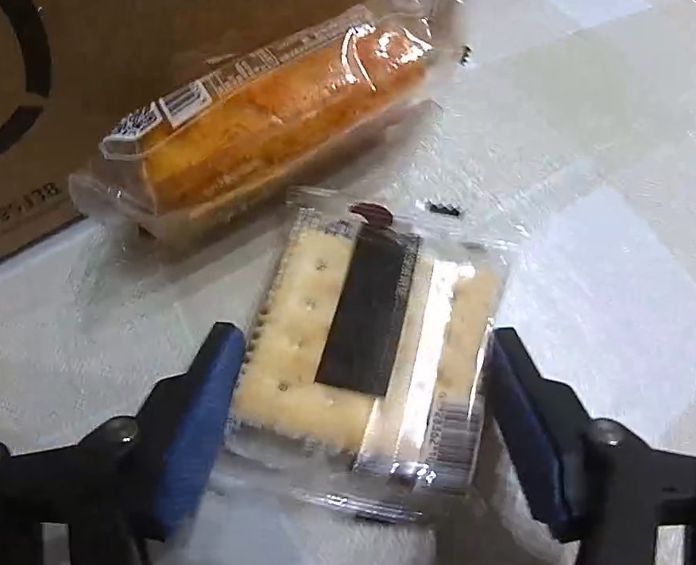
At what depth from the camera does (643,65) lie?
0.225 m

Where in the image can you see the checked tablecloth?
[657,156]

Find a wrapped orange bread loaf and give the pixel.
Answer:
(284,109)

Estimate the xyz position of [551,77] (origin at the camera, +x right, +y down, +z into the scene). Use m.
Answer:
(0.104, -0.103, 0.216)

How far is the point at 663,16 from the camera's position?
25.6 centimetres

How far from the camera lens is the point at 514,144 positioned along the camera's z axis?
0.194 metres

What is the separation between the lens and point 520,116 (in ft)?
0.663

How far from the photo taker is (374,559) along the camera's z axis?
0.123m

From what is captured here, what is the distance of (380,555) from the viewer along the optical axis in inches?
4.85

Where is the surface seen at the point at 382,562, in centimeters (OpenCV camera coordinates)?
(0.9, 8.1, 12.2)

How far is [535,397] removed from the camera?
0.091 m

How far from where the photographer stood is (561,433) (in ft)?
0.258
